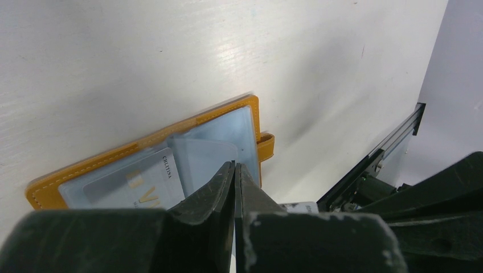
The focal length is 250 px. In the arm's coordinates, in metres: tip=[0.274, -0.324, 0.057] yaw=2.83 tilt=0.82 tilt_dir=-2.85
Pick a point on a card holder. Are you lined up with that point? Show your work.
Card holder: at (44, 197)
Going straight down, the gripper lands at: (198, 141)
Offset right in the picture ≈ -0.093 m
Offset up in the picture ≈ -0.003 m
Picture right, in the arm's axes = (cos(yaw), sin(yaw)) = (cos(2.83), sin(2.83)) = (-0.952, 0.307)
Picture up, in the arm's axes = (-sin(yaw), cos(yaw)) = (-0.307, -0.952)
Move = offset right × picture right + offset up × picture up = -0.093 × (-0.952, 0.307) + (-0.003) × (-0.307, -0.952) = (0.089, -0.026) m
Goal = tip + move = (0.274, -0.324) + (0.089, -0.026) = (0.363, -0.350) m
Distance to move = √(0.089² + (-0.026)²) = 0.093 m
Lined up (within 0.02 m)? 0.093 ≥ 0.02, so no
